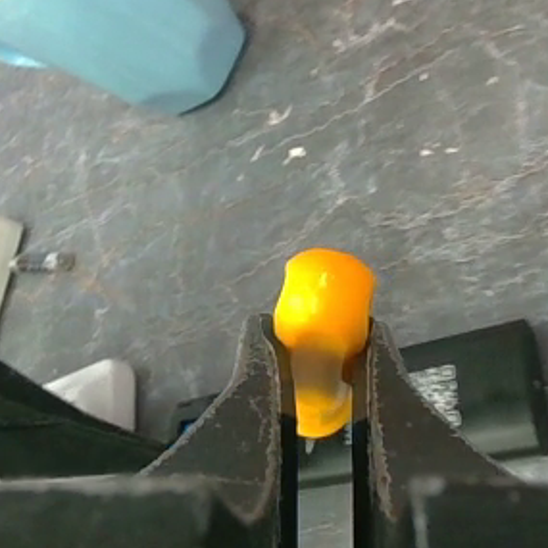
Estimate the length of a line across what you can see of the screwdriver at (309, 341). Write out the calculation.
Real size ≈ 1.4 cm
Edge pixels: (276, 335), (361, 352)
Size in the image = √((361 − 276)² + (352 − 335)²) = 87 px
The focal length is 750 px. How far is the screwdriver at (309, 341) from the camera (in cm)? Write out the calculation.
Distance from the camera = focal length × real size / size in the image = 750 × 1.4 / 87 = 12.1 cm
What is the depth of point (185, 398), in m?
0.309
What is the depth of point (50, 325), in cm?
38.4
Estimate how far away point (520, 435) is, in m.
0.209
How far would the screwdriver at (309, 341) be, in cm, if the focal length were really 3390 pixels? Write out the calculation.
Distance from the camera = focal length × real size / size in the image = 3390 × 1.4 / 87 = 54.6 cm
